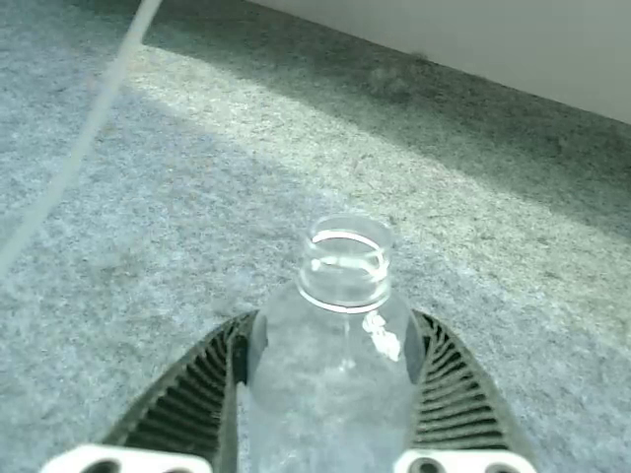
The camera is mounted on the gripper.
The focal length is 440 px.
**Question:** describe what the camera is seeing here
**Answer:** A gripper with dark ribbed fingers holds a clear open bottle above a mottled grey surface, with a pale strip along the top right and a thin whitish line at the upper left.

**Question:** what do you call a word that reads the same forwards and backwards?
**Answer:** A palindrome

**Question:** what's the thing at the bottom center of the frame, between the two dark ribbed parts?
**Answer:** It's a clear, uncapped bottle.

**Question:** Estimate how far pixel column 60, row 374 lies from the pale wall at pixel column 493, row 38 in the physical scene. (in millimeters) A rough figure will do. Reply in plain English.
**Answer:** That's roughly 418 millimetres.

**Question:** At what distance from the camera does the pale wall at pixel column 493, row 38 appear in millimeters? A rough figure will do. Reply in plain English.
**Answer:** The depth is 407 millimetres.

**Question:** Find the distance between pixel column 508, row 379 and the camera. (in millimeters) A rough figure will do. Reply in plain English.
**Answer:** It's about 202 millimetres away.

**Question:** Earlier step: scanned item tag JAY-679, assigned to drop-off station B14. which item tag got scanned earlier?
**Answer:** The scanned item tag was JAY-679.

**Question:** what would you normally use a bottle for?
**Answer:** A bottle is normally used for holding and pouring liquids.

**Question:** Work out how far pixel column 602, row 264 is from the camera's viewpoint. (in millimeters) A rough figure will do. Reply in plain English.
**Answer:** 257 millimetres from the camera.

